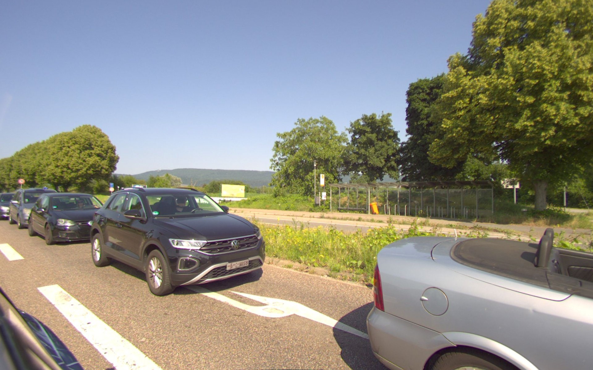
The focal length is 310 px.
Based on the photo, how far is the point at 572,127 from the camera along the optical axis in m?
14.6

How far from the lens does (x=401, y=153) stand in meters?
33.9

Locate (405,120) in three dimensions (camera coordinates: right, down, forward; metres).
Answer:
(11.30, -6.21, 30.74)

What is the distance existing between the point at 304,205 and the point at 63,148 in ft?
222

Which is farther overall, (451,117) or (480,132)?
(451,117)

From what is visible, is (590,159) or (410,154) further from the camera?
(410,154)

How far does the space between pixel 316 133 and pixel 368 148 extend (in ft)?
20.7

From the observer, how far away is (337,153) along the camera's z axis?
3362 centimetres

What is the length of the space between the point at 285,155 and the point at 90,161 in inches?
2043

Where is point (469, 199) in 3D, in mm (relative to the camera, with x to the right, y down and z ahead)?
(15217, 1314, 26386)

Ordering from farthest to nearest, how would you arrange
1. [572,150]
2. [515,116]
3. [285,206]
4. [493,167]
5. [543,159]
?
[493,167]
[285,206]
[543,159]
[572,150]
[515,116]

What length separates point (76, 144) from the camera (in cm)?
6854

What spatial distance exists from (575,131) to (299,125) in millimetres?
25232

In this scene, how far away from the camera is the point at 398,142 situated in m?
31.6

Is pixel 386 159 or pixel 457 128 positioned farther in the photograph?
pixel 386 159

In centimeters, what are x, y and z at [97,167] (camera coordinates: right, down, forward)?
(-4300, -344, 6828)

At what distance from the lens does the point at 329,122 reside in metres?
34.4

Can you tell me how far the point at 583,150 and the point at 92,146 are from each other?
80505mm

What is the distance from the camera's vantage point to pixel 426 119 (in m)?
28.5

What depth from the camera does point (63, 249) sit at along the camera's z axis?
8.10 m

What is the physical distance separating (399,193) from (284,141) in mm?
14664

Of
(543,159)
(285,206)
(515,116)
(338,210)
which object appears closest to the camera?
(515,116)

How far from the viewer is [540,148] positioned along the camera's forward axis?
51.8ft
